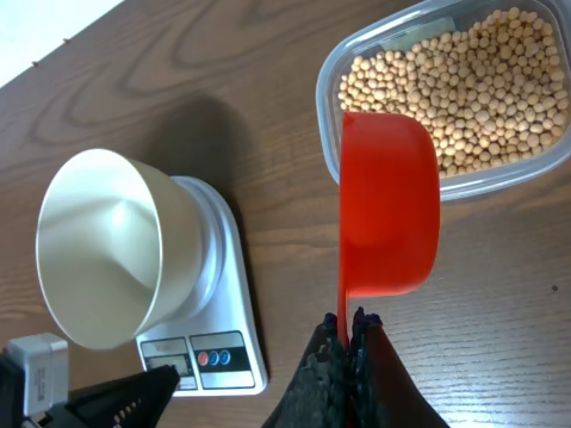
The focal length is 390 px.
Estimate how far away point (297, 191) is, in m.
0.35
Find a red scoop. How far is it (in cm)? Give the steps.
Location: (390, 174)
Opposite edges: (340, 229), (438, 230)
Apparent span = √((438 − 340)² + (230 − 229)²) = 98 px
Physical span ≈ 2.6 cm
Depth = focal length × physical span / apparent span = 390 × 2.6 / 98 = 10.3 cm
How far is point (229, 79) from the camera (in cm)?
39.0
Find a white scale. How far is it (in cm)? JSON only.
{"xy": [204, 343], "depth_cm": 37.4}
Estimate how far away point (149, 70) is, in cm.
44.1
